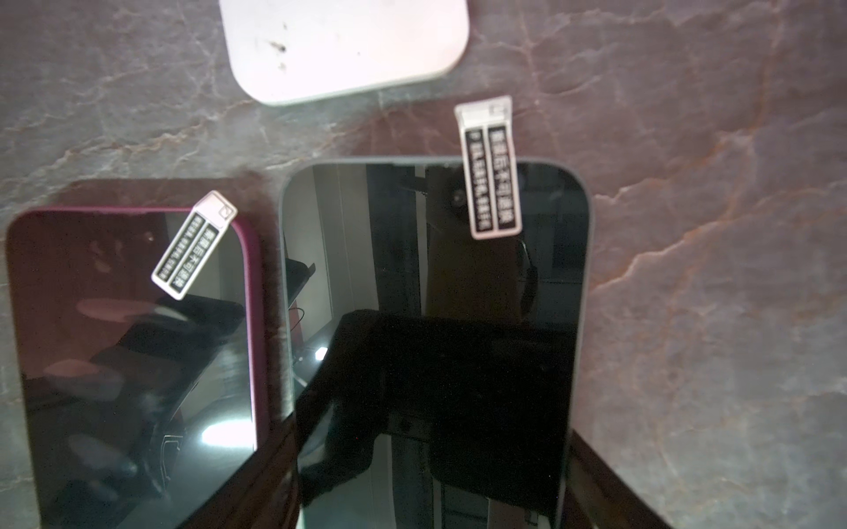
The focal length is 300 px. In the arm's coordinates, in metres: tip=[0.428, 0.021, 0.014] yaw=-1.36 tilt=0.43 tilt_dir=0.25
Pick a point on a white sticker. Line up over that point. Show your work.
White sticker: pixel (492, 174)
Where the gripper would land: (420, 429)
Gap right in the image ~ 0.020 m
Gap up in the image ~ 0.073 m
Image right, in the arm's axes = (cos(yaw), sin(yaw)) = (cos(-1.36), sin(-1.36)) = (0.209, -0.978)
Image up, in the arm's axes = (-sin(yaw), cos(yaw)) = (0.978, 0.209)
Move = gap right * image right + gap up * image up = 0.020 * (0.209, -0.978) + 0.073 * (0.978, 0.209) = (0.076, -0.004) m
Goal = tip + move = (0.428, 0.021) + (0.076, -0.004) = (0.504, 0.017) m
Length of the move = sqrt(0.076**2 + (-0.004)**2) = 0.076 m
Lined up before the move (within 0.02 m)? 0.076 >= 0.02, so no
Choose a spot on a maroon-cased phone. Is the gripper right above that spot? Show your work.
Maroon-cased phone: pixel (128, 367)
Where the gripper would land: (420, 429)
Gap right in the image ~ -0.087 m
Gap up in the image ~ 0.020 m
Image right, in the arm's axes = (cos(yaw), sin(yaw)) = (cos(-1.36), sin(-1.36)) = (0.209, -0.978)
Image up, in the arm's axes = (-sin(yaw), cos(yaw)) = (0.978, 0.209)
Move = gap right * image right + gap up * image up = -0.087 * (0.209, -0.978) + 0.020 * (0.978, 0.209) = (0.001, 0.089) m
Goal = tip + move = (0.428, 0.021) + (0.001, 0.089) = (0.429, 0.110) m
Length of the move = sqrt(0.001**2 + 0.089**2) = 0.089 m
Lined up (within 0.02 m)? 0.089 >= 0.02, so no
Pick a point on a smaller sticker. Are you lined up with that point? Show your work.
Smaller sticker: pixel (194, 244)
Where the gripper would land: (420, 429)
Gap right in the image ~ -0.063 m
Gap up in the image ~ 0.053 m
Image right, in the arm's axes = (cos(yaw), sin(yaw)) = (cos(-1.36), sin(-1.36)) = (0.209, -0.978)
Image up, in the arm's axes = (-sin(yaw), cos(yaw)) = (0.978, 0.209)
Move = gap right * image right + gap up * image up = -0.063 * (0.209, -0.978) + 0.053 * (0.978, 0.209) = (0.039, 0.073) m
Goal = tip + move = (0.428, 0.021) + (0.039, 0.073) = (0.467, 0.094) m
Length of the move = sqrt(0.039**2 + 0.073**2) = 0.083 m
Lined up (within 0.02 m)? 0.083 >= 0.02, so no
